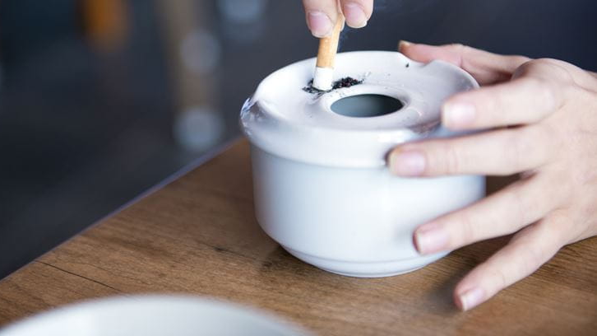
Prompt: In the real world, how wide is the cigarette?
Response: 0.8 cm wide.

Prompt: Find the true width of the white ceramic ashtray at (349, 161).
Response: 10.2 cm, roughly.

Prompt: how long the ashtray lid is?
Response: close to 10.3 cm

